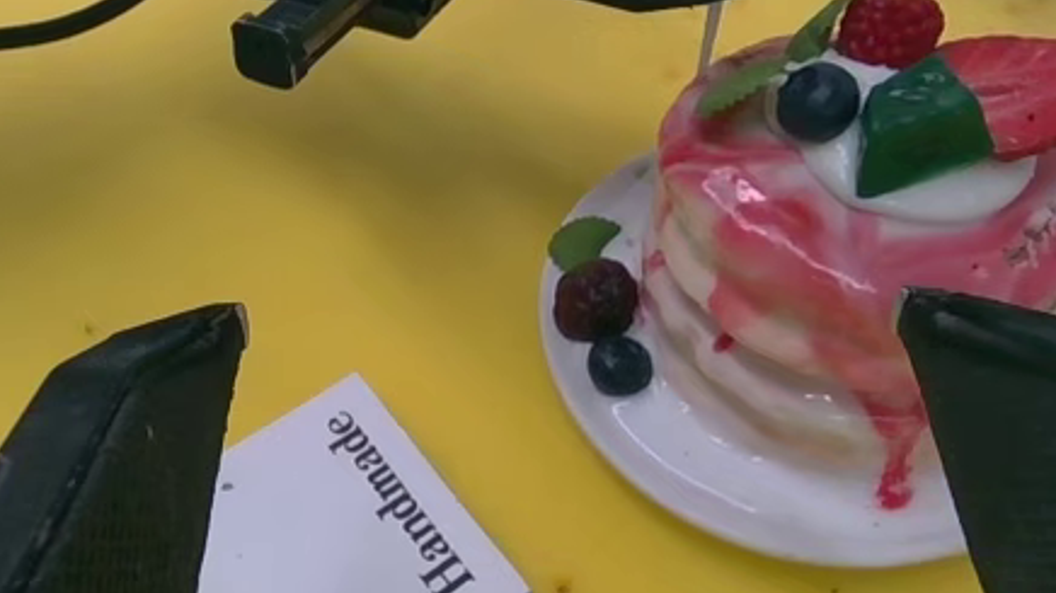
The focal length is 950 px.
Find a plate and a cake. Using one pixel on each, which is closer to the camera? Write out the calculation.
Plate: pixel (706, 468), depth ≈ 19.6 cm
Cake: pixel (851, 160), depth ≈ 16.7 cm
Comparison: 16.7 < 19.6
Answer: cake
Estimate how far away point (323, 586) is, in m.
0.185
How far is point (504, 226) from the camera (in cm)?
25.8
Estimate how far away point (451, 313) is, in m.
0.239
